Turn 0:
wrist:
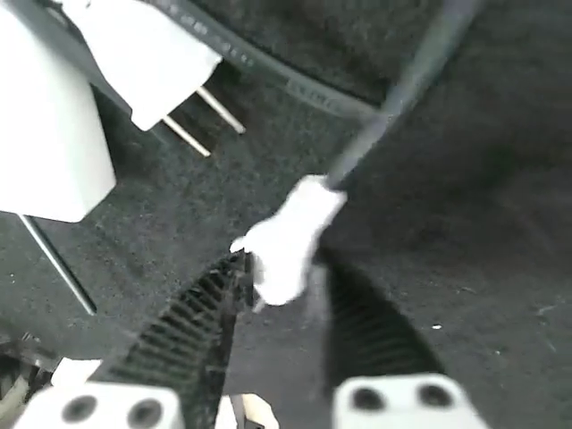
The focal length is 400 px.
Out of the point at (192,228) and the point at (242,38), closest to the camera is the point at (242,38).
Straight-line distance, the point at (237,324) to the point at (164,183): 0.08 m.
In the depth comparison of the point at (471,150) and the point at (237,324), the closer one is the point at (471,150).
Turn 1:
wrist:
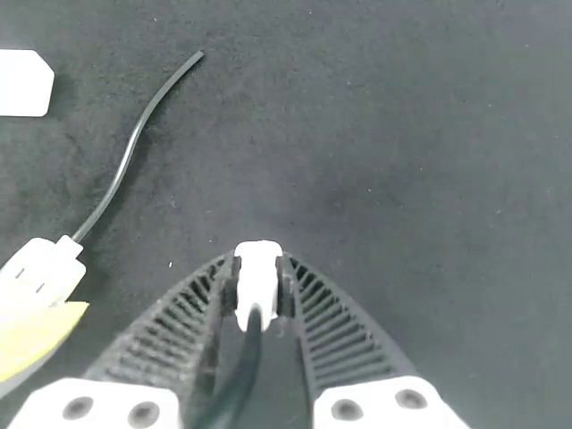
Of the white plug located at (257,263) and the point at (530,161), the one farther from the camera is the point at (530,161).
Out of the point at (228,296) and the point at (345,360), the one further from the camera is the point at (228,296).
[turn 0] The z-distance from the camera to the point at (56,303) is 0.19 m.
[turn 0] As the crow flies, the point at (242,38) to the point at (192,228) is 0.07 m.
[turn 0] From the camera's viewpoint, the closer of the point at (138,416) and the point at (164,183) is the point at (138,416).
